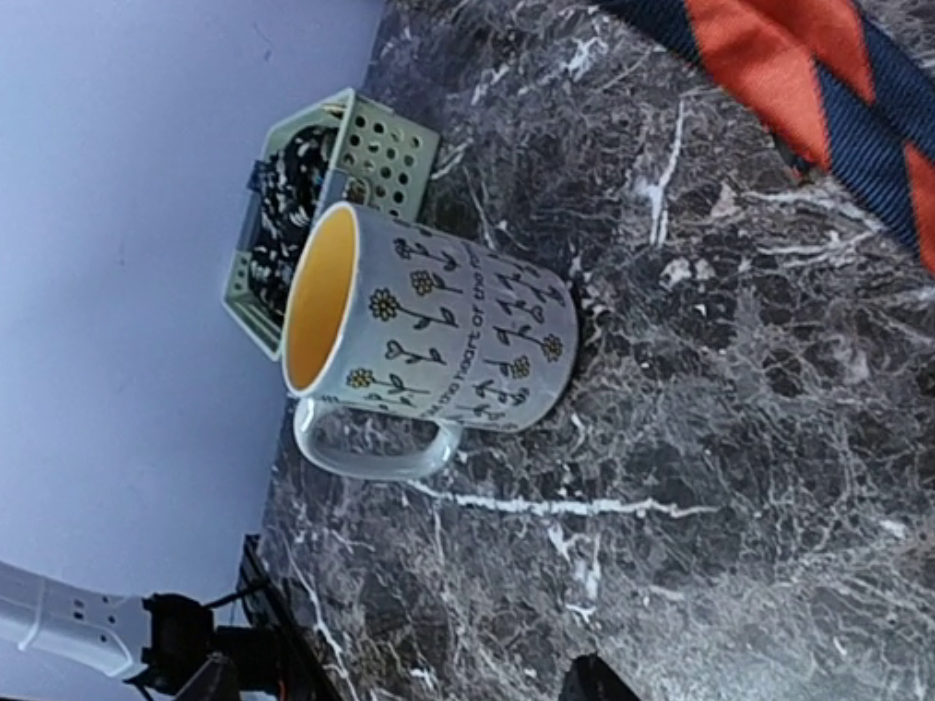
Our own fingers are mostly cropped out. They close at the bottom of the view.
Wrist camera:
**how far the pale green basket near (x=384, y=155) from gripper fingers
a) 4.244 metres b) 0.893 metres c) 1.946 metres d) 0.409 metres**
d) 0.409 metres

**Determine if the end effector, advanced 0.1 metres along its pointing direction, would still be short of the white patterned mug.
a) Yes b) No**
a) Yes

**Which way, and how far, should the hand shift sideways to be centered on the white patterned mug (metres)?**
0.003 metres to the right.

